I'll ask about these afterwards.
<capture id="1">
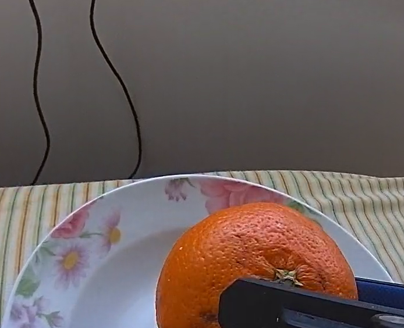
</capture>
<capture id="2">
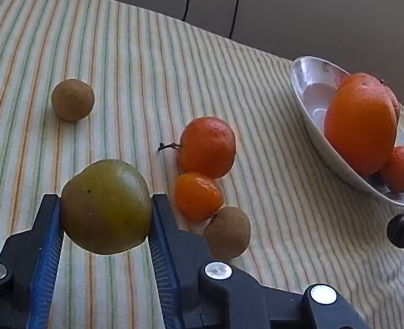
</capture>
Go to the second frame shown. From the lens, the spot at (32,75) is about 7.7 inches away.
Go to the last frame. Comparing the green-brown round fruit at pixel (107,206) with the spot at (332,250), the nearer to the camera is the green-brown round fruit at pixel (107,206).
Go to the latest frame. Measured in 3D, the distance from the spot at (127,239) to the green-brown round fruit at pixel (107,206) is 0.5 inches.
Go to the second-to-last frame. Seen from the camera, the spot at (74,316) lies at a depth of 5.1 inches.
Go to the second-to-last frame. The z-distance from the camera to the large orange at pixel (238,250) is 3.9 inches.
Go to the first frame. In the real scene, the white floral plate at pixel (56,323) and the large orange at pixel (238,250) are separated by 3.2 inches, point to point.
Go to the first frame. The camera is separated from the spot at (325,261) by 3.9 inches.
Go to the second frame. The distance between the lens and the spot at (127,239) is 4.2 inches.
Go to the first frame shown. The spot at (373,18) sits 13.7 inches from the camera.
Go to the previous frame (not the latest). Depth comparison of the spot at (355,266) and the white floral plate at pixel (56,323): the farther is the spot at (355,266).
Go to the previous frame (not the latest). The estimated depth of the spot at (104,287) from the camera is 5.8 inches.
